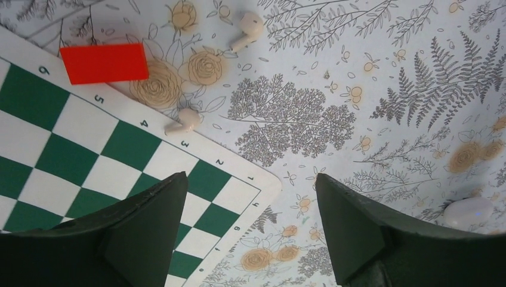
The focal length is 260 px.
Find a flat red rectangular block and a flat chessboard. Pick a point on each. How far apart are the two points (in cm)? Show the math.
Flat red rectangular block: pixel (104, 63), depth ≈ 17.4 cm
Flat chessboard: pixel (71, 161), depth ≈ 21.2 cm
Gap in the image plane ≈ 8.6 cm
Depth gap = 21.2 − 17.4 = 3.8 cm
Distance = √(gap in the image plane² + depth gap²) = √(8.6² + 3.8²) = 9.4 cm
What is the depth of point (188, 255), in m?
0.290
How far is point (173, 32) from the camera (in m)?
0.187
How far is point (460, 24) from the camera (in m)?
0.234
